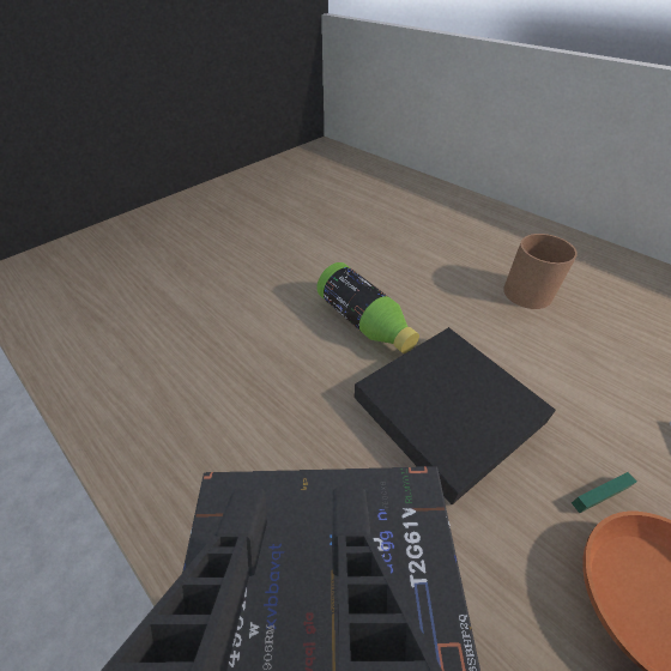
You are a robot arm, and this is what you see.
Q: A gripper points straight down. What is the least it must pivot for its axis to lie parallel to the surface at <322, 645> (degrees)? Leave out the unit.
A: 90
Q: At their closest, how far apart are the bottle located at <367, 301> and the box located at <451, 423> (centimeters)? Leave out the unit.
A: 0.7
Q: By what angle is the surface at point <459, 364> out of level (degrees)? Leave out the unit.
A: 0
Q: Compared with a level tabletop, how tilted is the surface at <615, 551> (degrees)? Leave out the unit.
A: 0
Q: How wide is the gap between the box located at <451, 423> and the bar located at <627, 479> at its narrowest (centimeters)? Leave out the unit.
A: 6.4
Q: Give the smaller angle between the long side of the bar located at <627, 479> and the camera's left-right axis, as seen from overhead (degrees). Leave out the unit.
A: 22
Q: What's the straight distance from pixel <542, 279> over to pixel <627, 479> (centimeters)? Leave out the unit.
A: 25.4
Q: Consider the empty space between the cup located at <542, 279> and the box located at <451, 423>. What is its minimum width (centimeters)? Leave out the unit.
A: 13.5
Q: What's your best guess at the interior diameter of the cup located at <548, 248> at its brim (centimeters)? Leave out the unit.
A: 6.5
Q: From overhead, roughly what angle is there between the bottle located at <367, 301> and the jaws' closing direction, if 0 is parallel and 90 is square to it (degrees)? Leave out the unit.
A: 52
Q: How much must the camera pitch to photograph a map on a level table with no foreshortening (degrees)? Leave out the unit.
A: 43
